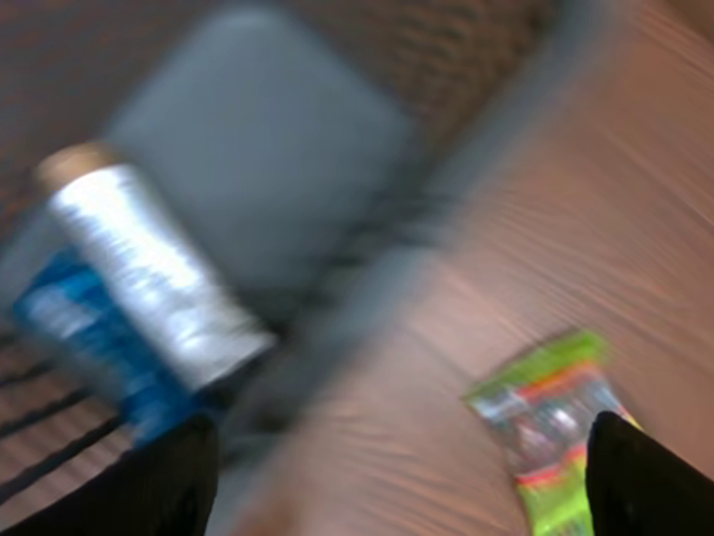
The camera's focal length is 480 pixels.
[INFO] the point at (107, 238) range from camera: 39.6 centimeters
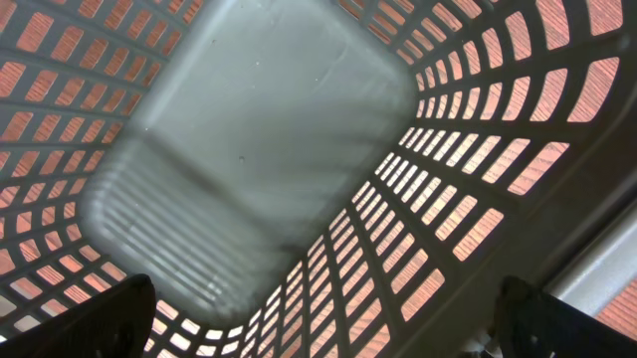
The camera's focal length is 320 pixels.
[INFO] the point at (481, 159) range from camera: 17.5 centimeters
